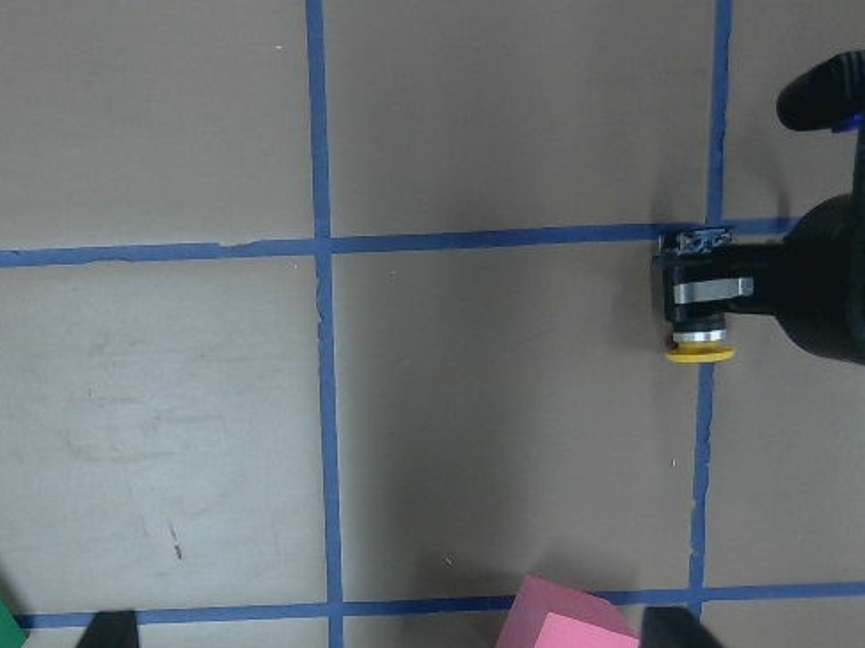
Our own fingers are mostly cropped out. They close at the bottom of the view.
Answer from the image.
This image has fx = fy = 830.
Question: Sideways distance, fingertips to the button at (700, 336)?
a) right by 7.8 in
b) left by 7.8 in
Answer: a) right by 7.8 in

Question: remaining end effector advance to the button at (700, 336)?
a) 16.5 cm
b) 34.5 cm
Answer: b) 34.5 cm

